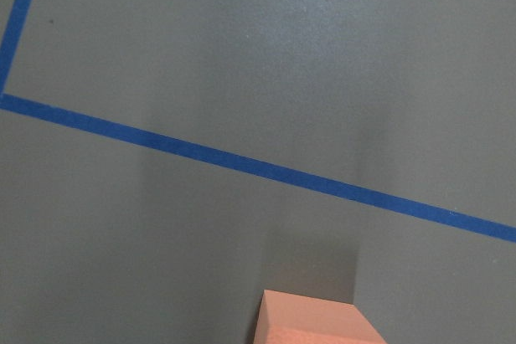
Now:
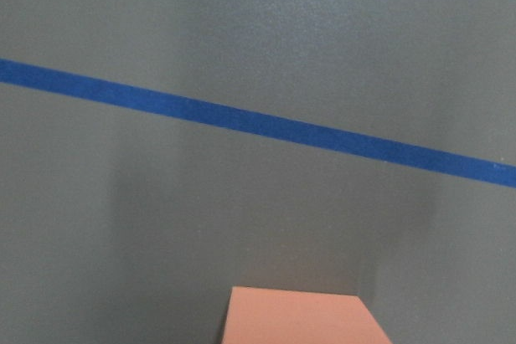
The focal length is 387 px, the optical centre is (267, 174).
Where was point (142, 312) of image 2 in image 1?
[194, 306]
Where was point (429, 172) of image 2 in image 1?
[403, 214]
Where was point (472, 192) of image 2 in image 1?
[433, 231]
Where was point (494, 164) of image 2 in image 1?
[449, 212]
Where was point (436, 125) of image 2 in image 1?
[409, 182]
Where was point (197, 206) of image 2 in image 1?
[238, 230]
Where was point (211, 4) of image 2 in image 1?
[258, 92]
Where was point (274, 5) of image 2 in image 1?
[300, 95]
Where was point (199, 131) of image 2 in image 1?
[244, 178]
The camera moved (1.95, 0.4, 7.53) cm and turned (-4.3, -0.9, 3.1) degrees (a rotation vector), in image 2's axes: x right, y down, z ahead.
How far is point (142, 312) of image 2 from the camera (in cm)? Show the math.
Same point in image 1: (194, 306)
Lens distortion: small
With the camera's turn undone = (194, 306) rotated by (4.3, 0.9, -3.1) degrees = (208, 277)
Parallax in x = 208 - 142 = 66 px
Pixels from centre = 208 - 267 = -59 px
Depth = (focal length * move right - pixels from centre * move ahead) / parallax = (387 * 1.95 - (-59) * 7.53) / 66 = (754.65 - (-444.27)) / 66 = 1198.92 / 66 = 18.2 cm
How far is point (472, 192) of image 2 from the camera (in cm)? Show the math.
Same point in image 1: (433, 231)
Lens distortion: small
With the camera's turn undone = (433, 231) rotated by (4.3, 0.9, -3.1) degrees = (441, 193)
Parallax in x = 441 - 472 = -31 px
Pixels from centre = 441 - 267 = 174 px
Depth = (focal length * move right - pixels from centre * move ahead) / parallax = (387 * 1.95 - 174 * 7.53) / (-31) = (754.65 - 1310.22) / (-31) = -555.57 / (-31) = 17.9 cm
